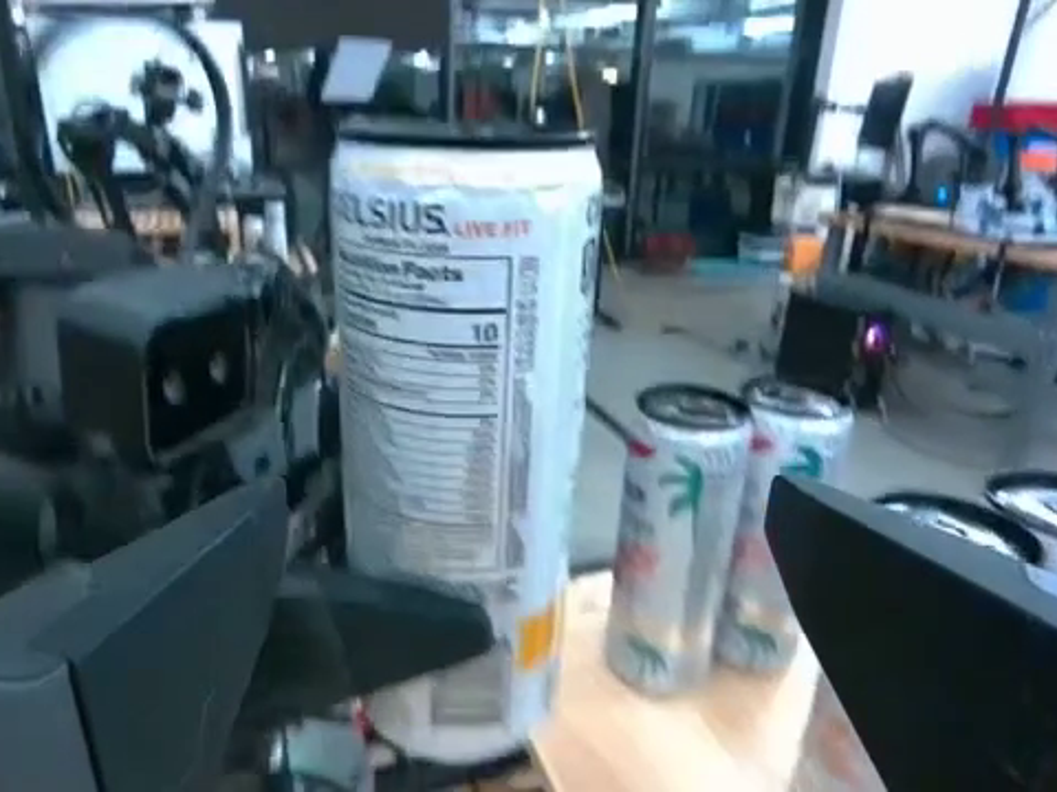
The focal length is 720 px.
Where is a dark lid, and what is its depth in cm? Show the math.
Pixel: (679, 405)
Edge pixels: (637, 400), (748, 414)
Apparent size = √((748 − 637)² + (414 − 400)²) = 112 px
Real size ≈ 5.2 cm
Distance from the camera = focal length × real size / apparent size = 720 × 5.2 / 112 = 33.4 cm
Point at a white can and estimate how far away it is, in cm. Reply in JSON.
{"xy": [467, 210], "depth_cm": 12.1}
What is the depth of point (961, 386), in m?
3.192
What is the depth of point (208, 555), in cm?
8.0
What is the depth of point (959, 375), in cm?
320.9
